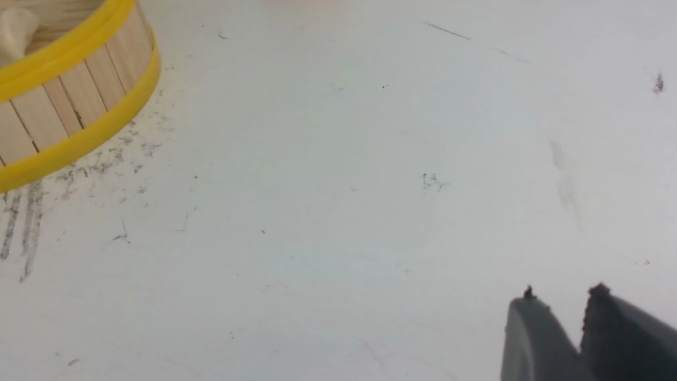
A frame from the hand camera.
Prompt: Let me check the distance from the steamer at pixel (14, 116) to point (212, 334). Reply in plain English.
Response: Roughly 17.0 centimetres in a straight line.

